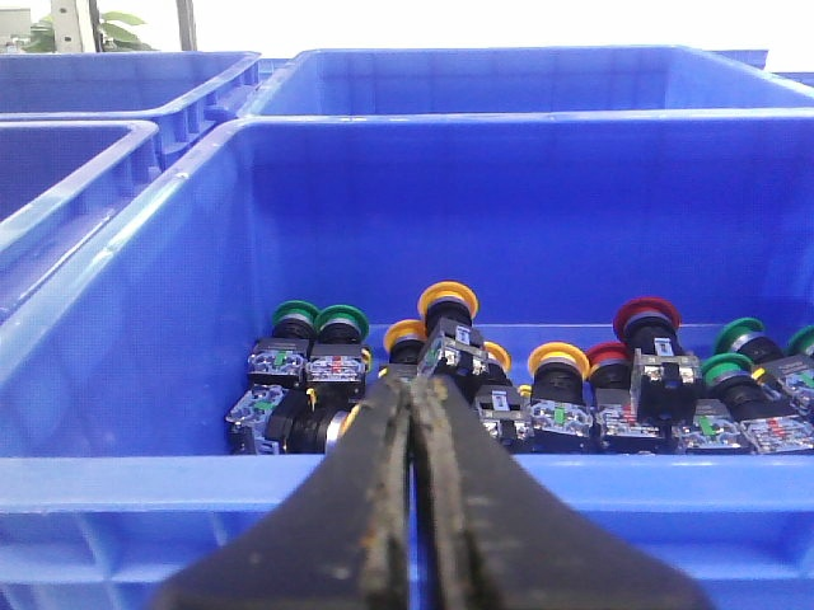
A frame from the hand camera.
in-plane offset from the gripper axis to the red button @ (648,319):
14.7 cm right / 8.3 cm down
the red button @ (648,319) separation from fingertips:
29.8 cm
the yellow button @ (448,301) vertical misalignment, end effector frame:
8.2 cm down
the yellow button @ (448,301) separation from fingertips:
28.5 cm
